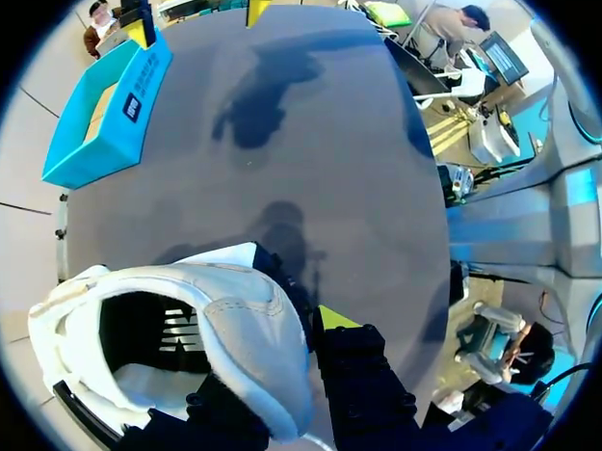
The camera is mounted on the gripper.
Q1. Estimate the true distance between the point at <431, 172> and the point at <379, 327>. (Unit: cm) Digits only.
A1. 34.3

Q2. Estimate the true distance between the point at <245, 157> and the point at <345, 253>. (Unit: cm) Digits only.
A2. 24.0

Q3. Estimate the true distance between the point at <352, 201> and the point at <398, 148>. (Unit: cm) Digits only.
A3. 16.5

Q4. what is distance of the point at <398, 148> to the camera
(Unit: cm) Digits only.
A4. 36.8

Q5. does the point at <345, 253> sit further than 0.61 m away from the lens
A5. Nope

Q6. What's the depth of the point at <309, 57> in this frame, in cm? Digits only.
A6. 37.4

